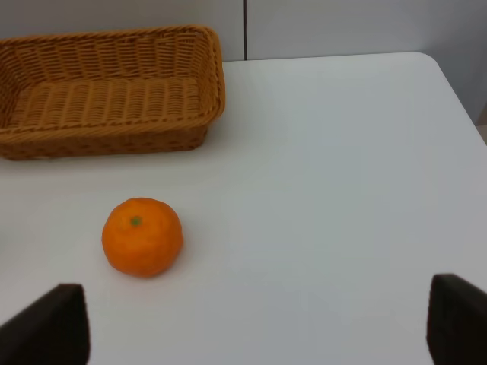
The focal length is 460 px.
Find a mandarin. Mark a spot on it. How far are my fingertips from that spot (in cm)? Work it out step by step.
Where the fingertips would meet: at (260, 303), depth ≈ 12.0 cm
Mandarin: at (142, 236), depth ≈ 41.1 cm
Ahead = object depth - fingertip depth = 41.1 - 12.0 = 29.1 cm
Right of the fingertips ≈ -9.4 cm
Down from the fingertips ≈ 1.5 cm
Total distance = √(ahead² + right² + down²) = √(29.1² + (-9.4)² + 1.5²) = 30.6 cm
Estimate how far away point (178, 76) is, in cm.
64.2
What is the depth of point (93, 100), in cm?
60.7
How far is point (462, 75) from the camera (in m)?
0.725
